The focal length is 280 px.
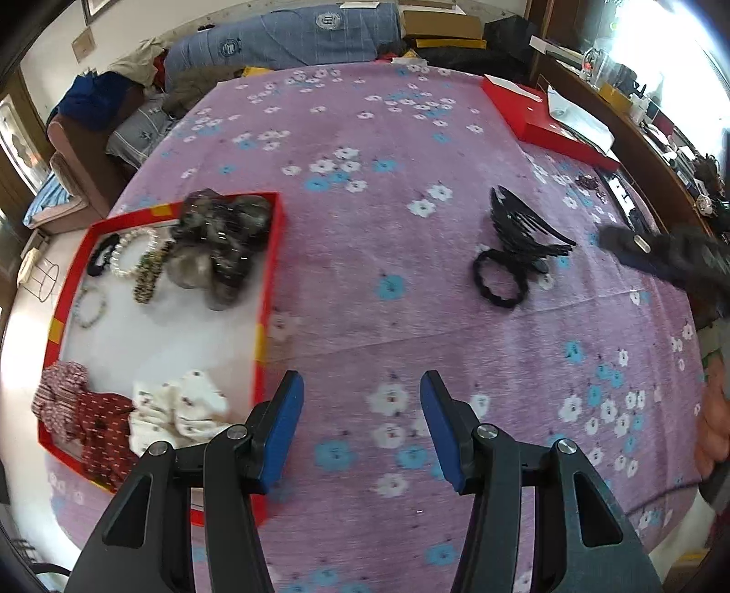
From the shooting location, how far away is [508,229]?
0.713 feet

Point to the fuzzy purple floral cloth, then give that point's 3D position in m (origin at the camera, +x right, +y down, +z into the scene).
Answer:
(365, 283), at (0.002, -0.017, 0.218)

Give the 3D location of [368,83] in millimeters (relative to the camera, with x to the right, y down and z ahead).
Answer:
(9, -405, 395)

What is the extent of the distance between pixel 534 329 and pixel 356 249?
16.5 centimetres

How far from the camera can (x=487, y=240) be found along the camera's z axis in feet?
0.787

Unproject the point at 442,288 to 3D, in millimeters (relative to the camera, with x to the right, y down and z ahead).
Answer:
(63, -13, 217)

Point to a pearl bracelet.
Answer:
[132,253]

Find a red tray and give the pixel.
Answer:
[269,292]

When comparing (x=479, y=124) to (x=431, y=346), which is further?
(x=479, y=124)

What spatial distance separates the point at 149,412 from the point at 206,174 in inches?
11.11

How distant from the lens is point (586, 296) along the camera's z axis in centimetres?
21.7

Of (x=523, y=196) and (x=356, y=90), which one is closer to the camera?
(x=523, y=196)

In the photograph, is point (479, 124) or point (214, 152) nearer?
point (214, 152)

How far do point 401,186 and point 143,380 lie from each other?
0.982 feet

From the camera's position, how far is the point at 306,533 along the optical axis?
0.138 meters

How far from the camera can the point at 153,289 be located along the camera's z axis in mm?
182

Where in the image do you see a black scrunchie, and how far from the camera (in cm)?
(500,283), 22.0 cm

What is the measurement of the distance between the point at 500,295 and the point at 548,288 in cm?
5.7

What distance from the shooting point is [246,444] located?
71 mm

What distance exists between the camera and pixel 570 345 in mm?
196

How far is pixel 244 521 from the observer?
0.144 ft
